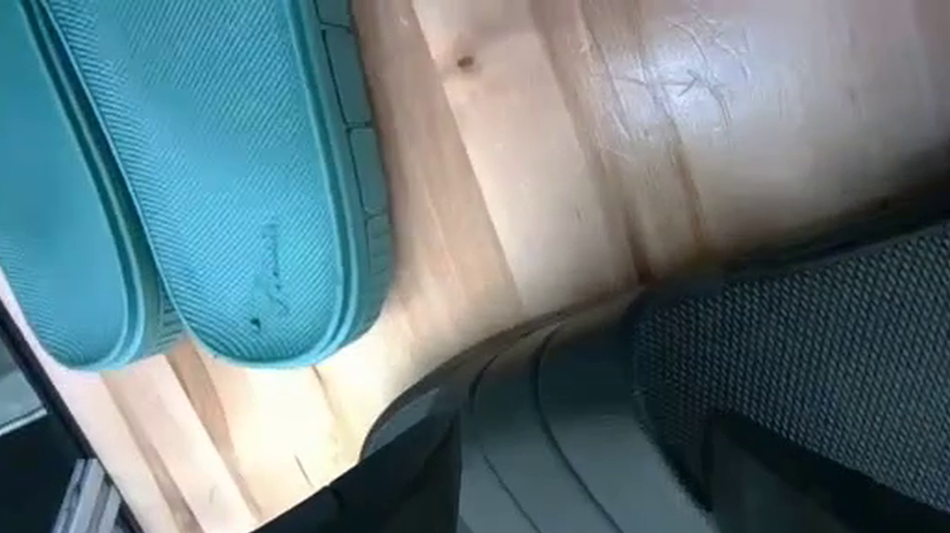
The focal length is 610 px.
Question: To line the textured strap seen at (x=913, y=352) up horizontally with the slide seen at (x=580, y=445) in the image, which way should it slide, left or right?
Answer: Left.

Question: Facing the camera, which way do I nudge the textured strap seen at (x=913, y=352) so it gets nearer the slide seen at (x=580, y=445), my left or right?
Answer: Right.

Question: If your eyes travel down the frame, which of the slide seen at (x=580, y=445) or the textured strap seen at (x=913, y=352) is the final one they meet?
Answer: The slide.

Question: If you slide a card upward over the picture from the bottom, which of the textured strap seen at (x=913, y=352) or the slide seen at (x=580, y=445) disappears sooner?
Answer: The slide.

